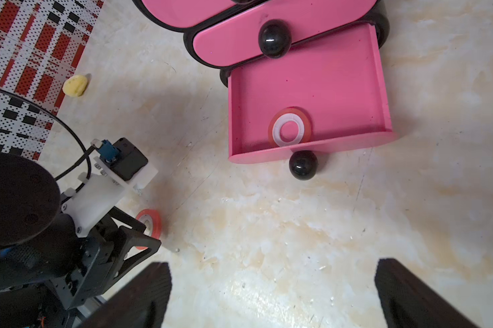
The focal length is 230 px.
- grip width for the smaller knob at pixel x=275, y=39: 3.0 centimeters
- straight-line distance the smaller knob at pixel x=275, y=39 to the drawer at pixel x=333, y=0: 5.5 centimeters
